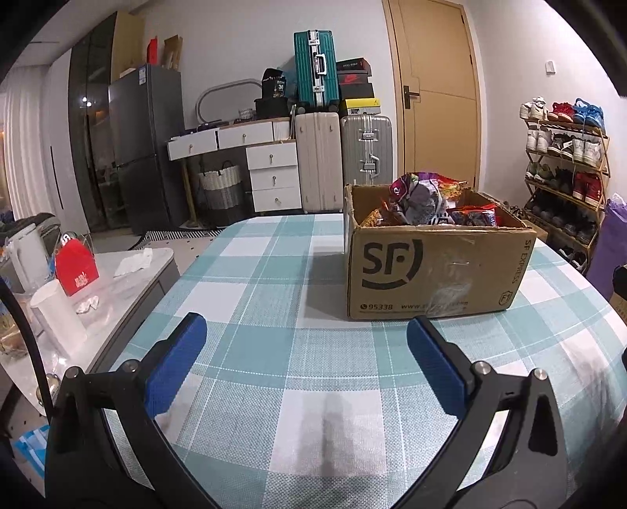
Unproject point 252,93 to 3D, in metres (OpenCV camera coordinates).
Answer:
(-0.464, -1.304, 1.726)

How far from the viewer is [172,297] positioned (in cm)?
29.6

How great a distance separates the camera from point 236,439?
129 millimetres

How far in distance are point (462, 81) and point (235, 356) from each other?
272.6 cm

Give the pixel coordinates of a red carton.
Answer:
(77, 266)

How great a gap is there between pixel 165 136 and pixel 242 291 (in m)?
1.932

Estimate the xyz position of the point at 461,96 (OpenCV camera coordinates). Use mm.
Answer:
(1512, -1465, 1657)

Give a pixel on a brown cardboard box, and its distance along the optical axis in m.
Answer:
[435,274], 0.198 m

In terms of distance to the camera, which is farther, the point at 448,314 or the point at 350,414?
the point at 448,314

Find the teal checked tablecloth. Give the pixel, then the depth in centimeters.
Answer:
(274, 290), 30.3 centimeters

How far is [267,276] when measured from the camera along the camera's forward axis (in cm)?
33.2

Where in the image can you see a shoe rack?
[564, 165]

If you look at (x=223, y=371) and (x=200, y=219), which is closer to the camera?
(x=223, y=371)

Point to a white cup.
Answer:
(59,317)

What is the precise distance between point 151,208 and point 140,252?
54.65 inches

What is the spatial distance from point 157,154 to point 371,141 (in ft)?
5.246

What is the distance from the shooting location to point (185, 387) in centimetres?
17.0

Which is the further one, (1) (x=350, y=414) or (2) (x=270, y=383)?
(2) (x=270, y=383)

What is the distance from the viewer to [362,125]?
4.684 feet

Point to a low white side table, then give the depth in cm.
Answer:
(118,274), 53.7 cm

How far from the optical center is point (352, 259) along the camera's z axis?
206mm

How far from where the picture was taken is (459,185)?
249 millimetres

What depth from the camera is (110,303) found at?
42.5 cm
